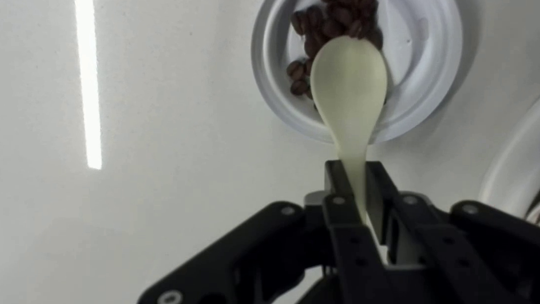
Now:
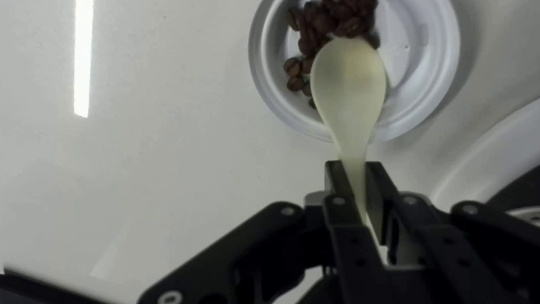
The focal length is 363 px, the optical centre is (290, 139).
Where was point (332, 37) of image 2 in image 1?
moved
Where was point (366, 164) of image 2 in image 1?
on the gripper
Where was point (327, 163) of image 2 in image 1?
on the gripper
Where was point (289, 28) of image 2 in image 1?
moved
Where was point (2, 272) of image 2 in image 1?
out of view
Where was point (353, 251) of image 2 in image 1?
on the gripper
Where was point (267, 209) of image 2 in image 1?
on the gripper
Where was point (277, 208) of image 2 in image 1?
on the gripper
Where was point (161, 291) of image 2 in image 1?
on the gripper
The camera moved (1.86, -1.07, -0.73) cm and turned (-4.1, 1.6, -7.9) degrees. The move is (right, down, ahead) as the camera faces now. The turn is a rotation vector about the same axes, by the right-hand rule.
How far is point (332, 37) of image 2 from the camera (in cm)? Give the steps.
Match in image 1: it moved, so can't triangulate
Depth: about 18.2 cm
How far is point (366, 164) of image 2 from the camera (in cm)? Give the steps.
Match in image 1: it moves with the camera, so can't triangulate
Depth: about 16.3 cm
